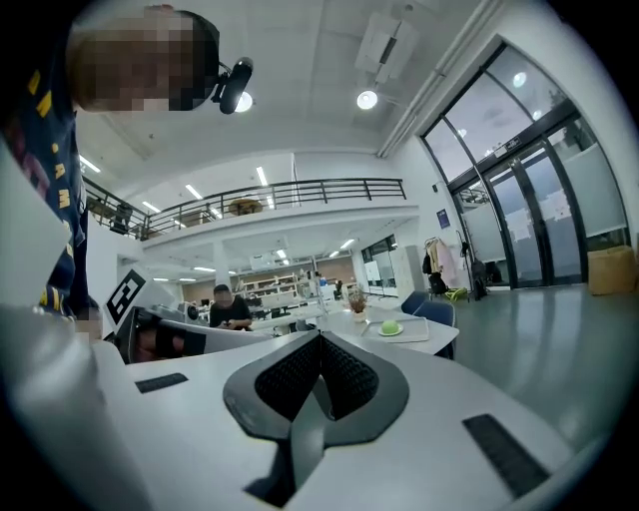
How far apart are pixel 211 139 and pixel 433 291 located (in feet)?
23.11

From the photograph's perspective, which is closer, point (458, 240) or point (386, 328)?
point (386, 328)

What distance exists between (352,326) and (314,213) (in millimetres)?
2779

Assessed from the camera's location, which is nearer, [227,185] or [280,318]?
[280,318]

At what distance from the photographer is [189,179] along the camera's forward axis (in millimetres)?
4308

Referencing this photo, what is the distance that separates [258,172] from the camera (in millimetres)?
5134

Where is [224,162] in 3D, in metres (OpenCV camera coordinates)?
(-2.765, -2.852, 3.471)

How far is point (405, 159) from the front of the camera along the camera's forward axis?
379.6cm

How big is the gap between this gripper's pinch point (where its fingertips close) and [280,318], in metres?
3.83

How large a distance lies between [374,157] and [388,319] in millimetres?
5373

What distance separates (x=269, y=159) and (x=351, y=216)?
12.540 ft

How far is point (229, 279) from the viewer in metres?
3.04

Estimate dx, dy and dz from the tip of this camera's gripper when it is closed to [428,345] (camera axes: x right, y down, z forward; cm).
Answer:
(50.5, 33.6, 44.7)

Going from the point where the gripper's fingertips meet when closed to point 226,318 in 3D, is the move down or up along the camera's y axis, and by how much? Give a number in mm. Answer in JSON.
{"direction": "down", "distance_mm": 618}

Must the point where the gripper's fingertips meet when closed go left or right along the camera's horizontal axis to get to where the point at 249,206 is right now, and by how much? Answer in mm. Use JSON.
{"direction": "left", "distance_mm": 1841}

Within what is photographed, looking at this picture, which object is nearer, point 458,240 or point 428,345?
point 428,345

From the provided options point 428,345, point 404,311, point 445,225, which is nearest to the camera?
point 428,345

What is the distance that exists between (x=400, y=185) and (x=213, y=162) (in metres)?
5.74

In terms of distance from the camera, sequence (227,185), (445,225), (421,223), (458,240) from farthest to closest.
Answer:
(227,185), (421,223), (445,225), (458,240)

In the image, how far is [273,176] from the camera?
17.940 ft

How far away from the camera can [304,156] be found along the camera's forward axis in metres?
4.08

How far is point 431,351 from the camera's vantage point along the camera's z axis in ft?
1.65

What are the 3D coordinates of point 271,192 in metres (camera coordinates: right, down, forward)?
(-1.267, -1.780, 3.601)

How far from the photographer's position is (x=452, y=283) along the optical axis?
2.92 m

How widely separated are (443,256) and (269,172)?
6343mm

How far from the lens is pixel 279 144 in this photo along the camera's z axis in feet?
11.87

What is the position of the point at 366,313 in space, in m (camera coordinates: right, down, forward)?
(0.435, 0.493, 1.337)
